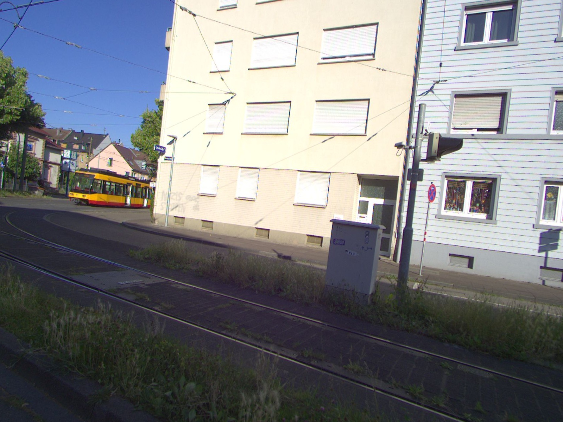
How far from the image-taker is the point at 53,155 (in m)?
56.0

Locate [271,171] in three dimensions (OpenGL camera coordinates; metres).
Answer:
(-0.47, 1.73, -16.00)

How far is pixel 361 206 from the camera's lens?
1496cm

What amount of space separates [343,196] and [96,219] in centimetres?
1361

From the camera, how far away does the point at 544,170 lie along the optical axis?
39.0ft

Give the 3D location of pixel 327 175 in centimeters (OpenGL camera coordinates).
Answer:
(195, 147, -1499)

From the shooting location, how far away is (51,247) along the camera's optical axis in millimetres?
8568

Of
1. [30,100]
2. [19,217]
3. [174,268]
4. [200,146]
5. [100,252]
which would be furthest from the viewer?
[30,100]

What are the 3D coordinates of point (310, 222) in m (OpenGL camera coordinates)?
(1.25, -0.49, -15.12)

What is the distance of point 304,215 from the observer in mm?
15258

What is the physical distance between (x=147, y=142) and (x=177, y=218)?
2243 cm

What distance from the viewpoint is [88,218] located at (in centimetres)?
1875

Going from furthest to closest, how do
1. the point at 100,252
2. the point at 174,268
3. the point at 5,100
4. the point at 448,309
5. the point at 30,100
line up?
the point at 30,100, the point at 5,100, the point at 100,252, the point at 174,268, the point at 448,309

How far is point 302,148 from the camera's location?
15.4m

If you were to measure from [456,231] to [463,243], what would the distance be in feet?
1.46

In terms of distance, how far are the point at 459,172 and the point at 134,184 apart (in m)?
33.7

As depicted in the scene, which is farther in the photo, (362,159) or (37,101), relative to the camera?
(37,101)

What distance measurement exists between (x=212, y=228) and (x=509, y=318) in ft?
46.3

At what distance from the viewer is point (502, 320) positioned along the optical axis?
16.0 ft

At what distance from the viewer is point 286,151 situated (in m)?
15.7

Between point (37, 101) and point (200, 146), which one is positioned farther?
point (37, 101)

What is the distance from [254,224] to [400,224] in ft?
21.3
